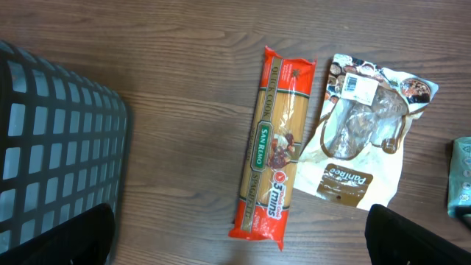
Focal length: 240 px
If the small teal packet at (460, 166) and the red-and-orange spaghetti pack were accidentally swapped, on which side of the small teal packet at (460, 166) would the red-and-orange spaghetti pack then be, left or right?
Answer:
right
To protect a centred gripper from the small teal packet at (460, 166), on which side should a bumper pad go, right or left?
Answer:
right
